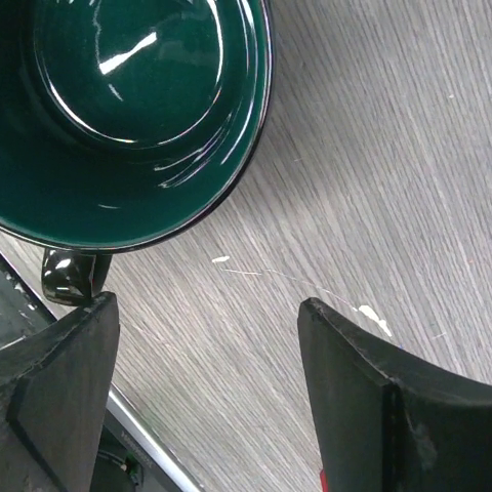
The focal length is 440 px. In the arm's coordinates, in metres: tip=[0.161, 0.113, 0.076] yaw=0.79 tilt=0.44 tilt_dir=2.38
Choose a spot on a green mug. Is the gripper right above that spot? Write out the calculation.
Green mug: at (75, 108)
Spot straight below the gripper: (210, 227)
Gap right in the picture ≈ -0.051 m
Gap up in the picture ≈ 0.058 m
Picture right, in the arm's axes = (cos(yaw), sin(yaw)) = (cos(0.79), sin(0.79)) = (0.704, 0.710)
Picture up, in the arm's axes = (-sin(yaw), cos(yaw)) = (-0.710, 0.704)
Move = gap right × picture right + gap up × picture up = -0.051 × (0.704, 0.710) + 0.058 × (-0.710, 0.704) = (-0.077, 0.005) m
New position = tip + move = (0.161, 0.113) + (-0.077, 0.005) = (0.084, 0.118) m
Length of the move = √((-0.077)² + 0.005²) = 0.077 m
Lined up (within 0.02 m)? 0.077 ≥ 0.02, so no
